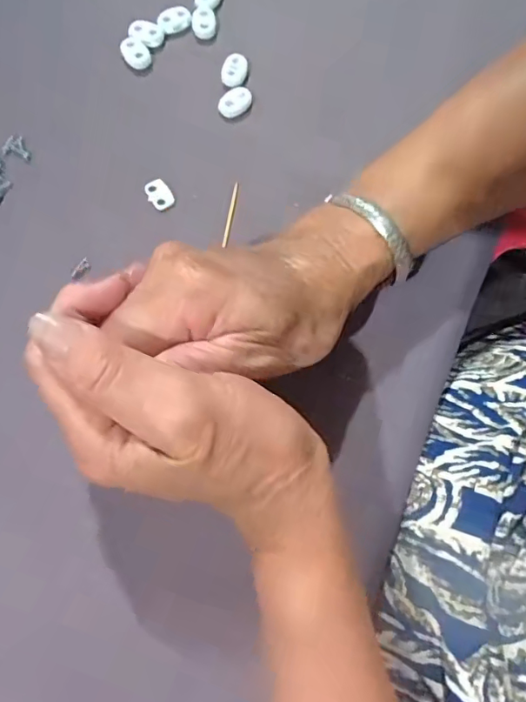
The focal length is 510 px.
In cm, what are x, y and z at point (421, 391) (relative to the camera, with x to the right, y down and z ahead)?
(8.6, 2.2, 28.2)

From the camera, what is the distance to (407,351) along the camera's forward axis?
0.279 metres

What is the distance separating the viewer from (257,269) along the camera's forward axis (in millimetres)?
203

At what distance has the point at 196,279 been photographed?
0.187 m

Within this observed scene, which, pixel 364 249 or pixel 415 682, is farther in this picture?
pixel 415 682

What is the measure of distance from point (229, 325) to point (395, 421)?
0.127 metres

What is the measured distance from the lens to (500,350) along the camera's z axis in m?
0.305

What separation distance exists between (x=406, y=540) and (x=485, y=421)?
73 millimetres

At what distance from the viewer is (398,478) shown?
270 millimetres

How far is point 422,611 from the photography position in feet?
0.829

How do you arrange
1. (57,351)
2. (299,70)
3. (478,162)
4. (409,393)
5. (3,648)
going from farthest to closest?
1. (299,70)
2. (3,648)
3. (409,393)
4. (478,162)
5. (57,351)

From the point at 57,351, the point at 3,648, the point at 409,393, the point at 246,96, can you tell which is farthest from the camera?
the point at 3,648

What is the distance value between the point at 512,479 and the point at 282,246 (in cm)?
15.2

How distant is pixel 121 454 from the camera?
0.170 m

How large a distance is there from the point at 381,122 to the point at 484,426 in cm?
107.6

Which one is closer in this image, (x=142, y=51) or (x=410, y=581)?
(x=410, y=581)

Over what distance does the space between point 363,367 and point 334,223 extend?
0.261 feet

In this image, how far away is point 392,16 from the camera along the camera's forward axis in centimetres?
99.5

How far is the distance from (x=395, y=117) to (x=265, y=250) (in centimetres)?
110.5

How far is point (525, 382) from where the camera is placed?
0.867 ft

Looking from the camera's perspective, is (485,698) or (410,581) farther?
(410,581)

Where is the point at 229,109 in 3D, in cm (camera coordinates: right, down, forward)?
(-2.0, -14.4, 30.6)

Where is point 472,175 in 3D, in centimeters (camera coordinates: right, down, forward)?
(10.0, -8.4, 24.6)
